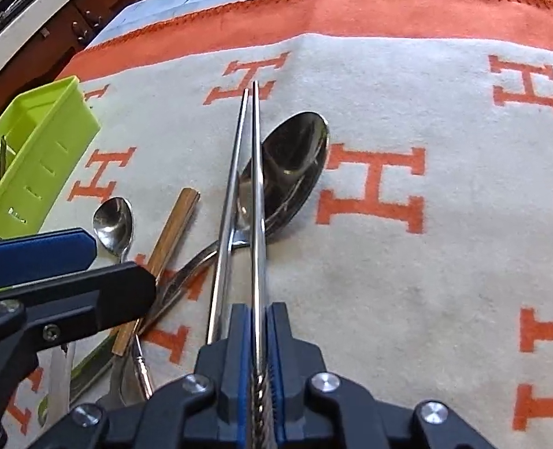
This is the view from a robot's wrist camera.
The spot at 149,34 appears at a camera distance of thirty-one centimetres.
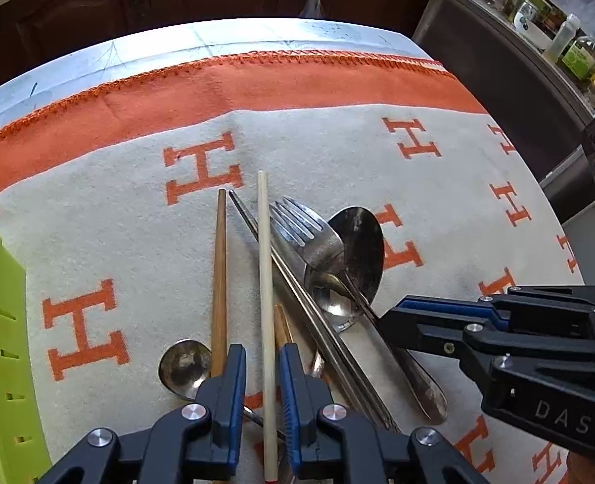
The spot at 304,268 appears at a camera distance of fifteen centimetres.
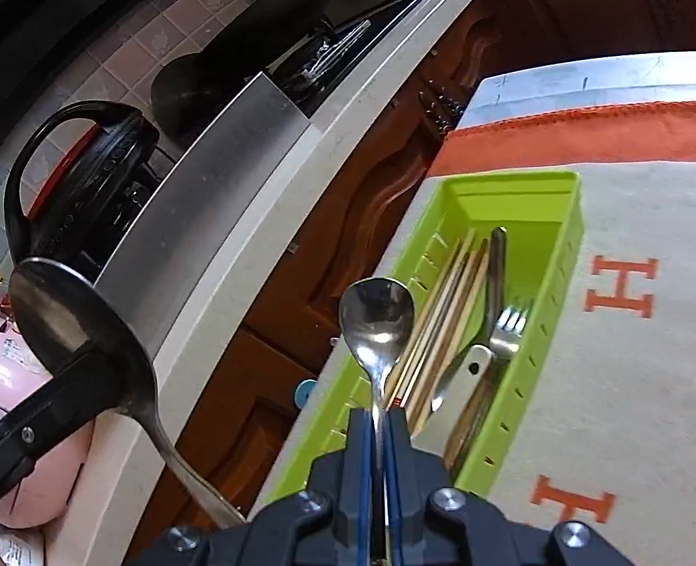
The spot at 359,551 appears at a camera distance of six centimetres.
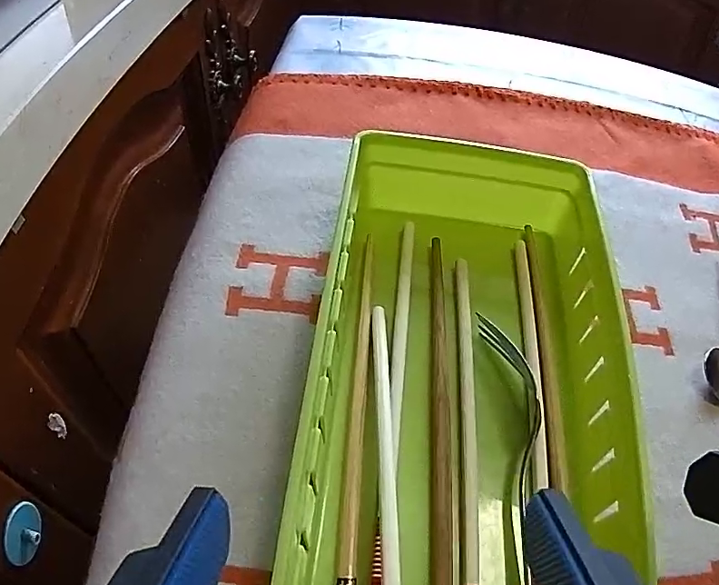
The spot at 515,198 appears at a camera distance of twenty-eight centimetres.
